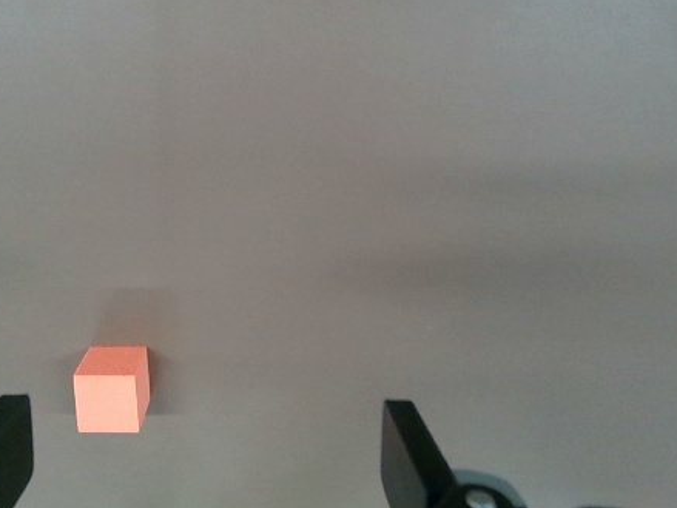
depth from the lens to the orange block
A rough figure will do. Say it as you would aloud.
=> twenty-three inches
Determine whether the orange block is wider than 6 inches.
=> no
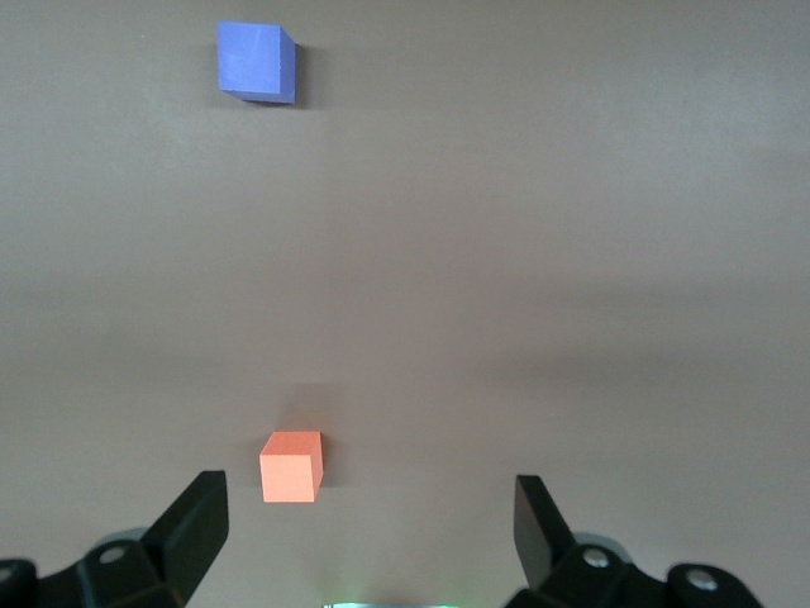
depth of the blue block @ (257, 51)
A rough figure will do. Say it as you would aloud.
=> eighteen inches
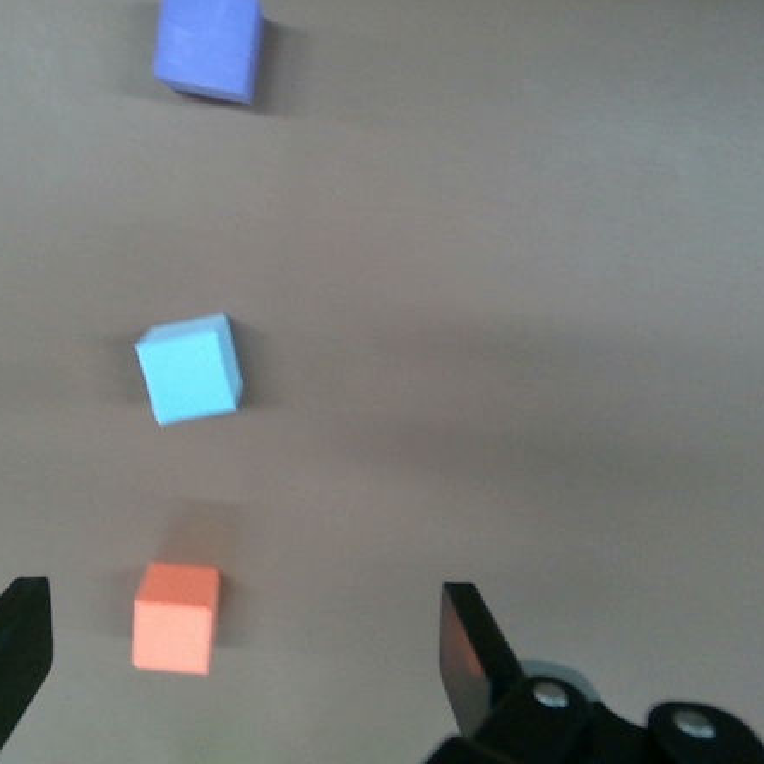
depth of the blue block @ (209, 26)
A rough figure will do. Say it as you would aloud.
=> sixteen inches
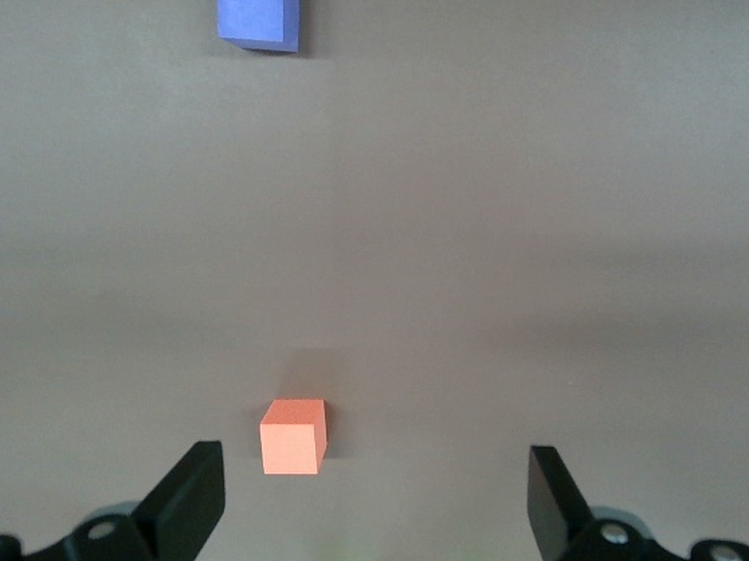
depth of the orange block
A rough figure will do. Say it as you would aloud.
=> twenty-two inches
